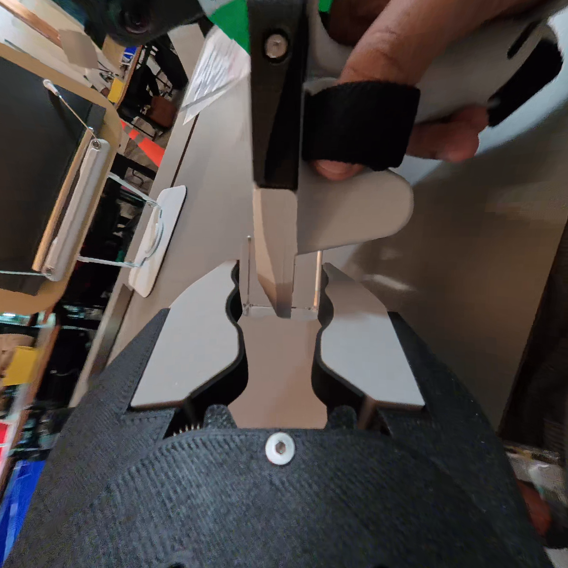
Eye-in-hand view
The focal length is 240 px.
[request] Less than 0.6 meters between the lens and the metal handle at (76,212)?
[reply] yes
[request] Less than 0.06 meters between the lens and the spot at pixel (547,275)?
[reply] no
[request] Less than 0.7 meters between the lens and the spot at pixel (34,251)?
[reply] yes
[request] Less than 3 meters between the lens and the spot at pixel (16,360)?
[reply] yes
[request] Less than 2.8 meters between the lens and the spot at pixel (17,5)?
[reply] no
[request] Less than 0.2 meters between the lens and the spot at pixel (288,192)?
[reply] yes
